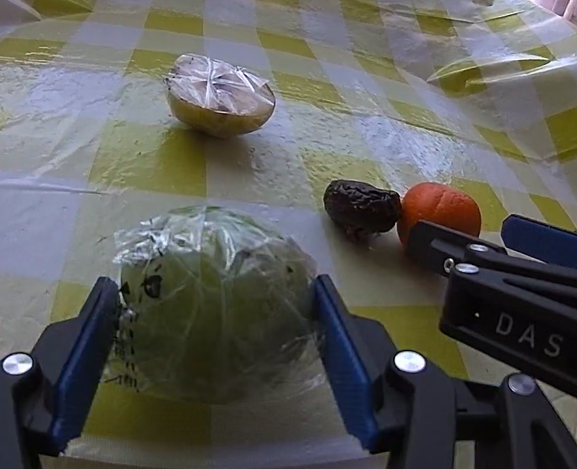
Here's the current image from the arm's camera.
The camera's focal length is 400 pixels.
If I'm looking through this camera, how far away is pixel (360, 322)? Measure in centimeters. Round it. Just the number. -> 9
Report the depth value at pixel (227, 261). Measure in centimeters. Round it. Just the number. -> 9
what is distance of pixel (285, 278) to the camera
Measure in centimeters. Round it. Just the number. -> 10
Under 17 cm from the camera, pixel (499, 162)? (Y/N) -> N.
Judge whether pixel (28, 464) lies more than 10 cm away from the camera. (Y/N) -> N.
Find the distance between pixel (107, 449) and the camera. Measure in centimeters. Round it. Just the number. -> 10
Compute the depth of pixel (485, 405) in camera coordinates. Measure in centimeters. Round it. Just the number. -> 7
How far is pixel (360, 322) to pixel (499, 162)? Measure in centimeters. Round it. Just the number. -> 32
